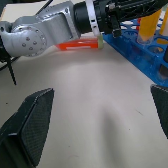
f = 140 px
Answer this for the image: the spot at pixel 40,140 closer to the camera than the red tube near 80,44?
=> yes
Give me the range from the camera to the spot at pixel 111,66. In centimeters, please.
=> 28.0
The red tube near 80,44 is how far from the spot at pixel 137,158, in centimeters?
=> 24.8
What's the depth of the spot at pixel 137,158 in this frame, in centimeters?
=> 15.0
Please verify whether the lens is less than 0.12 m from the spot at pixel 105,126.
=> no
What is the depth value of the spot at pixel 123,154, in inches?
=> 6.1
